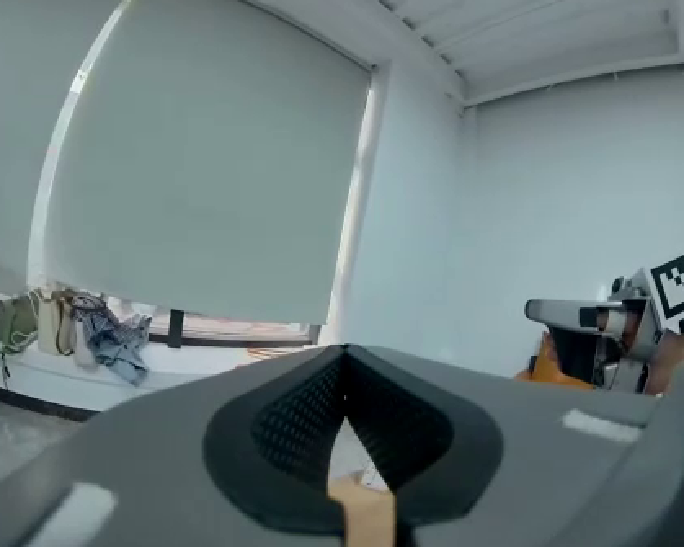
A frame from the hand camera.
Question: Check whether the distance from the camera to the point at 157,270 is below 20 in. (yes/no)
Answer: no

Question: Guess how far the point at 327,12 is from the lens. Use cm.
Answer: Roughly 106.3 cm from the viewpoint.

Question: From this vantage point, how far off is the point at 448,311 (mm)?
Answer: I'd estimate 2087 mm.

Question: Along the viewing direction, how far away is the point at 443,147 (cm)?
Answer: Roughly 183.6 cm.

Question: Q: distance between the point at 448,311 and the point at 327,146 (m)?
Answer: Best guess: 1.679 m.

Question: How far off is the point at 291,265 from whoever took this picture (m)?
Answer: Approximately 1.482 m.

